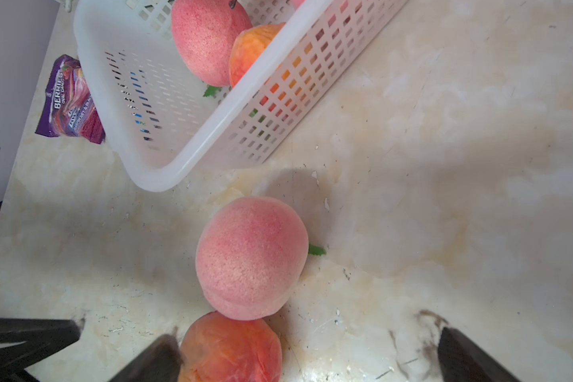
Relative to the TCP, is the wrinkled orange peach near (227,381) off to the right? No.
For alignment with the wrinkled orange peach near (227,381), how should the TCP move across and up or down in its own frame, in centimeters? 5.2 centimeters to the left; 8.7 centimeters down.
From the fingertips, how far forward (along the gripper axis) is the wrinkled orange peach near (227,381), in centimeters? About 4.0 centimeters.
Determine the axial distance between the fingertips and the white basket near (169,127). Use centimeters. About 17.1 centimeters.
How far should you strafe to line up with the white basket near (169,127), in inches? 4.9 inches to the left.
